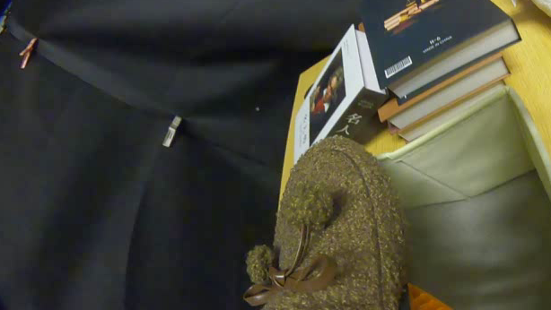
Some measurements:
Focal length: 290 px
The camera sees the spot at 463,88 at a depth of 28 cm.
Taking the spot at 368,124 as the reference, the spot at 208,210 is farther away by 58 cm.
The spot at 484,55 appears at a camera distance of 24 cm.
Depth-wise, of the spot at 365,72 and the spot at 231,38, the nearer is the spot at 365,72.
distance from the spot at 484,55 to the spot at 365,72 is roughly 15 cm
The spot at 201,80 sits 88 cm from the camera.
